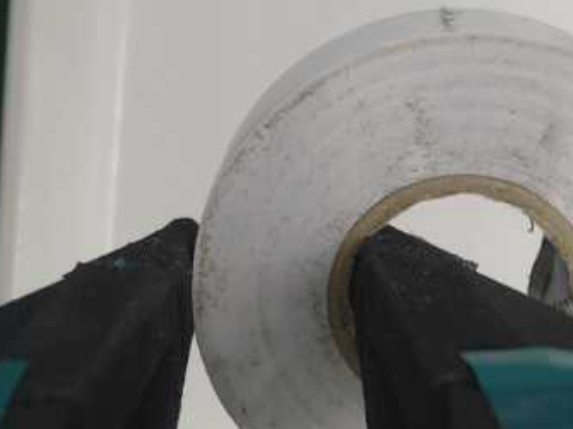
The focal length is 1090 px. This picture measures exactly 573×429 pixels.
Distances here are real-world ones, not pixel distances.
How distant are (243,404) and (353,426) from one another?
16mm

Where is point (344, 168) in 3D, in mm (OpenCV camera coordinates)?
(7, -6, 137)

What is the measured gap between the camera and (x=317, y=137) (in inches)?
5.34

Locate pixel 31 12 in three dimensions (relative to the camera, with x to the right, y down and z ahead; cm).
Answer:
(-7.8, -6.2, 33.1)

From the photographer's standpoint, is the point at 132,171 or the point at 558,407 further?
the point at 132,171

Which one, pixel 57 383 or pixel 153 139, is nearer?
pixel 57 383

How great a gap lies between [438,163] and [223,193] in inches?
1.08

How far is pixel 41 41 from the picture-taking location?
1.099ft

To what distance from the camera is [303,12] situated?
1.172ft

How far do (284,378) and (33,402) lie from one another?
6.3cm

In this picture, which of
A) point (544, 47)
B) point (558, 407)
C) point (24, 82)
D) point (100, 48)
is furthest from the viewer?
point (100, 48)

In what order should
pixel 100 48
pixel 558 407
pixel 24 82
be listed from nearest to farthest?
1. pixel 558 407
2. pixel 24 82
3. pixel 100 48

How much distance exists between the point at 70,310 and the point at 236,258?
3.2 cm

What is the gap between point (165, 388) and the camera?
0.138 metres

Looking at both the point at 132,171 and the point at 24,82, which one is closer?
the point at 24,82

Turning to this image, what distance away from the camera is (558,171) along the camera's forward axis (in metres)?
0.135

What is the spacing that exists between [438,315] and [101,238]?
0.872 feet

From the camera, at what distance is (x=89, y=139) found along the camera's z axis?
36.1cm

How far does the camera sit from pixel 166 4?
362mm

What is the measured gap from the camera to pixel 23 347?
102mm

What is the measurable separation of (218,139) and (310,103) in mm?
232

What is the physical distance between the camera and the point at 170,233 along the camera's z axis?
0.500ft

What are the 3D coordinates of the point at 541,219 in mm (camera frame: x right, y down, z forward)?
(32, 1, 138)
